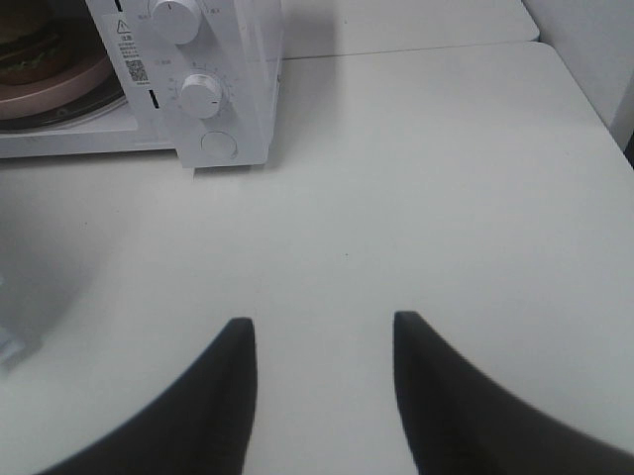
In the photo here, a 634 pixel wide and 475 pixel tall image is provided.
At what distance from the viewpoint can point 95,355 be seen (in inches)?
15.85

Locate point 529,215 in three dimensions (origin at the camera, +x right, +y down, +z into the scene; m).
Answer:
(0.199, -0.004, 0.467)

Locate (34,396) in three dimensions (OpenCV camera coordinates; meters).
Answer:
(-0.217, 0.135, 0.383)

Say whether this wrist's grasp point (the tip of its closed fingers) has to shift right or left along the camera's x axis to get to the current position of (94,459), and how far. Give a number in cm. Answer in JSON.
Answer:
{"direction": "left", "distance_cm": 3.0}

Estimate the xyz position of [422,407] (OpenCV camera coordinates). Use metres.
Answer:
(0.019, 0.035, 0.092)

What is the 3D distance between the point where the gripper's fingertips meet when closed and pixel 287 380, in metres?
0.27

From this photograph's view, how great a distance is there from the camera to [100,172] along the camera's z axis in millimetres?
561

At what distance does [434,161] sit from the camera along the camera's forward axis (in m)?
0.53

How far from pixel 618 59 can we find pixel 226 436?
1.946 ft

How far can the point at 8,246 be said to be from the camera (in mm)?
494

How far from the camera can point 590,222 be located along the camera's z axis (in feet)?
1.50

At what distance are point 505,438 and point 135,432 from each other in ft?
0.17

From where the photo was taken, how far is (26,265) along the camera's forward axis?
0.48 metres

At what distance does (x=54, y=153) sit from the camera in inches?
22.21

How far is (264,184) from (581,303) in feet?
1.03

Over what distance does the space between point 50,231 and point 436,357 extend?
0.51m

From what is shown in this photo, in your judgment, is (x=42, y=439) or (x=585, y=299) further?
(x=585, y=299)

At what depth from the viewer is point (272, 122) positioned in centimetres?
56.5

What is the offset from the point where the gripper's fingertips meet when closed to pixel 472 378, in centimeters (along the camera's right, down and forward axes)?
(2.6, -0.4, -3.5)

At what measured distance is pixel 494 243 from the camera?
17.62 inches

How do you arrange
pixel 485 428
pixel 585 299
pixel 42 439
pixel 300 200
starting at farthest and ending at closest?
pixel 300 200 → pixel 585 299 → pixel 42 439 → pixel 485 428

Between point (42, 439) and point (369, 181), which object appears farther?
point (369, 181)

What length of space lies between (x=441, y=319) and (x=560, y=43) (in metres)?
0.46

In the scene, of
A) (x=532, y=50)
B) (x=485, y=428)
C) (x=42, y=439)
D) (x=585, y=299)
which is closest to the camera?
(x=485, y=428)

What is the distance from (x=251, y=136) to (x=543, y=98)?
1.153 feet

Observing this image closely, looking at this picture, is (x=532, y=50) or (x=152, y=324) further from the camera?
(x=532, y=50)

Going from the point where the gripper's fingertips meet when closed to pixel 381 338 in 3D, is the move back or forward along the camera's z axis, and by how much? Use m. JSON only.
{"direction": "forward", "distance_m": 0.271}
